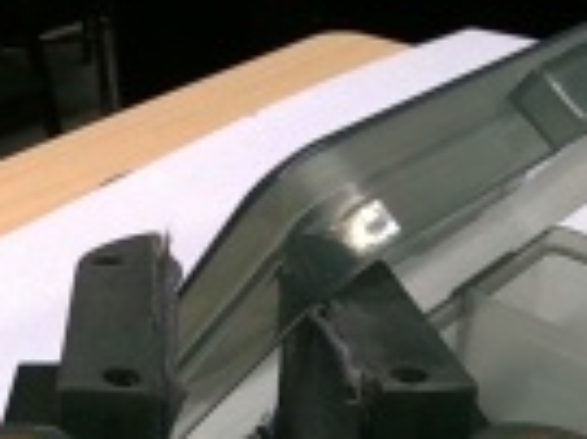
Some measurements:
excess range of the point at (123, 71) relative to the point at (484, 171) - 1.234 m
more distant of the point at (2, 93) / the point at (328, 428) - the point at (2, 93)
the point at (245, 354) camera range - 0.097 m
the point at (276, 202) z distance from camera - 0.092 m
the point at (328, 428)–the point at (276, 202) distance - 0.022 m
the point at (410, 419) distance from lens - 0.080 m
the point at (123, 71) to the point at (410, 419) straight line - 1.302 m
